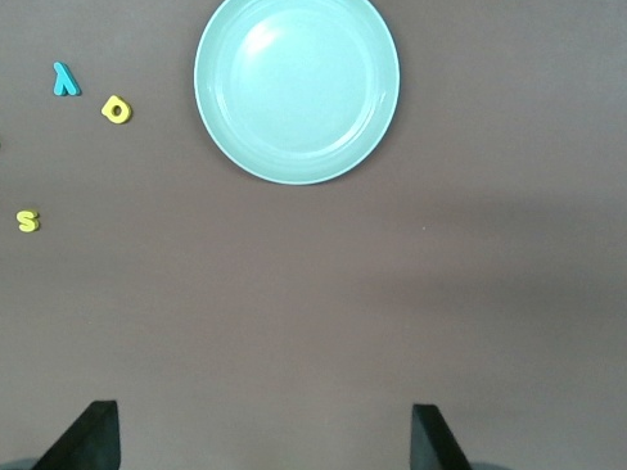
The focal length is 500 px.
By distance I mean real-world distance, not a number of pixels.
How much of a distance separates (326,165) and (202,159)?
0.442ft

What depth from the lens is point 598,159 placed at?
0.522 metres

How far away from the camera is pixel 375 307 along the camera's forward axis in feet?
1.895

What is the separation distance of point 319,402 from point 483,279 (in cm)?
24.9

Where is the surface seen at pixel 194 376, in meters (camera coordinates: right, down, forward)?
(-0.147, 0.176, 0.612)

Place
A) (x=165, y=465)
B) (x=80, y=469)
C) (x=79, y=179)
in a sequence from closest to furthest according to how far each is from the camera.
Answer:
1. (x=80, y=469)
2. (x=79, y=179)
3. (x=165, y=465)

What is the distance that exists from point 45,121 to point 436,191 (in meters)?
0.425

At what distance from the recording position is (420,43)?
49.2cm

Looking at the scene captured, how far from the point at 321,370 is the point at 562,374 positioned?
0.942 ft

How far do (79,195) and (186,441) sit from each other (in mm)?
341

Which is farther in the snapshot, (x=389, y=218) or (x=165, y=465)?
(x=165, y=465)

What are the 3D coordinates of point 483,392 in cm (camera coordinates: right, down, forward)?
(20.7, 19.2, 60.8)

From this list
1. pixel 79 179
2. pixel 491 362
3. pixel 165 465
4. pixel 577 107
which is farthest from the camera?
pixel 165 465

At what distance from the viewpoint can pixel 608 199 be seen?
53.4 centimetres

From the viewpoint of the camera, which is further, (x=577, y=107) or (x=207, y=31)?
(x=577, y=107)

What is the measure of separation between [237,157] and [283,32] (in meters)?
0.130

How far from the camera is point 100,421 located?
5.27 inches

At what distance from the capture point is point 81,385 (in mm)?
622

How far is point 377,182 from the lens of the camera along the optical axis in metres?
0.534

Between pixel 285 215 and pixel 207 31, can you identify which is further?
pixel 285 215

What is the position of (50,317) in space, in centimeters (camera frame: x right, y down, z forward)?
(-31.9, 10.1, 59.4)

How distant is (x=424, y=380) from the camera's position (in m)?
0.605

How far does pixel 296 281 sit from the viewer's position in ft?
1.873
